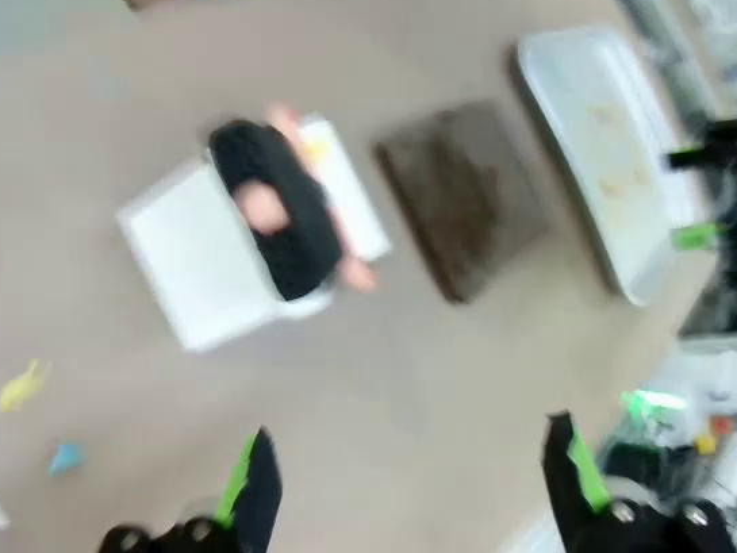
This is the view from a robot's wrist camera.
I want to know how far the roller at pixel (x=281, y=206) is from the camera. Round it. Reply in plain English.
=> I'd estimate 8 inches.
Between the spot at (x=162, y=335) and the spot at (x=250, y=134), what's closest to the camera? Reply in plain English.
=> The closer one is the spot at (x=250, y=134).
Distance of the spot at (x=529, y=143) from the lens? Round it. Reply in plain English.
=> Approximately 20 inches.
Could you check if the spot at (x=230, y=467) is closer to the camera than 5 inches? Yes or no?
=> No
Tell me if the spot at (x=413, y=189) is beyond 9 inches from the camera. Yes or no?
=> Yes
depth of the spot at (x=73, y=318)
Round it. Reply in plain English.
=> The spot at (x=73, y=318) sits about 11 inches away.
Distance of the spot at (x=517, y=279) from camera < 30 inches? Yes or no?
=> Yes
